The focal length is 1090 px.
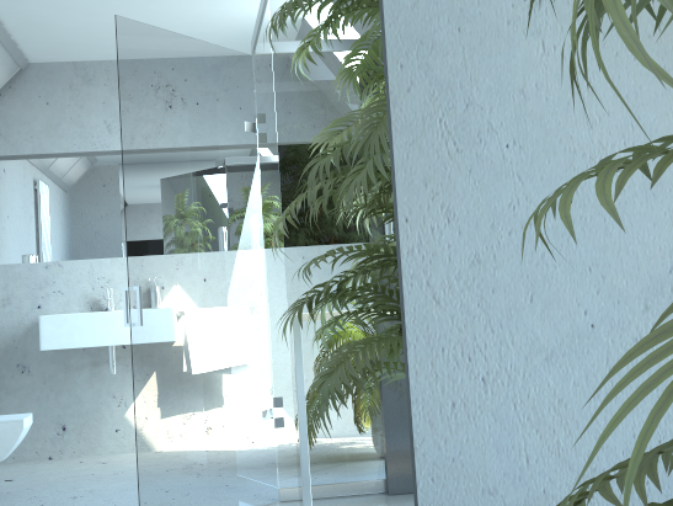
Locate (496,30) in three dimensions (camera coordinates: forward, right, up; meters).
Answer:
(1.84, 0.27, 0.38)

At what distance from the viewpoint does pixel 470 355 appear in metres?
1.81

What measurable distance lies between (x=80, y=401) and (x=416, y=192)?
0.64m

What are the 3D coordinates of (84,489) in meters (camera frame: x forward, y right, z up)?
(1.73, -0.40, -0.37)

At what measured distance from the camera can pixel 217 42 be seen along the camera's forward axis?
179cm

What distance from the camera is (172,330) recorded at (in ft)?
5.78

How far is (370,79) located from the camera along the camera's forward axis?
1.82 m

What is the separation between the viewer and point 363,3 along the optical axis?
1.83m

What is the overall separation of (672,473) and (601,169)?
1127mm

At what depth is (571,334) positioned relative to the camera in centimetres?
183

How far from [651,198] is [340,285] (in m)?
0.55

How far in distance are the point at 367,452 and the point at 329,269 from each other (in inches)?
12.0

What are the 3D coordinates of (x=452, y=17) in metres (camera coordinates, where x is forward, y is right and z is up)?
(1.83, 0.20, 0.40)

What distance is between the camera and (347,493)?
1788 mm

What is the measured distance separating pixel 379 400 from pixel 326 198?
342 millimetres

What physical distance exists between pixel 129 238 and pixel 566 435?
31.0 inches

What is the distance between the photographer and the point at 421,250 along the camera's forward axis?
5.92 feet

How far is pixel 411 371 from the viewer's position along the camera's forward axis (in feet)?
5.89
